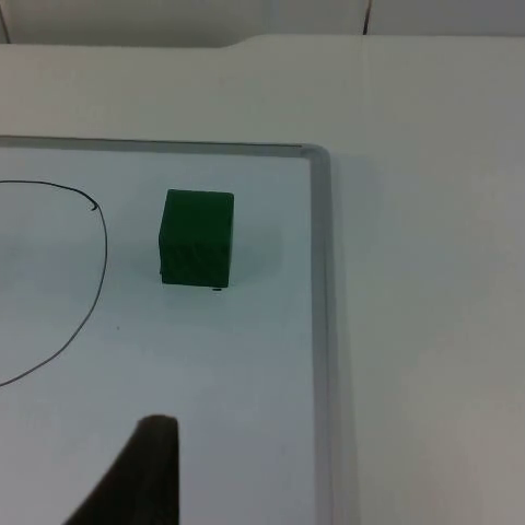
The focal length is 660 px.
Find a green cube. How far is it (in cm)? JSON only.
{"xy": [196, 236], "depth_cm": 45.1}
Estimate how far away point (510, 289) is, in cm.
48.0
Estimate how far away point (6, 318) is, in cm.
47.1
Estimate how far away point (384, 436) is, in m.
0.406
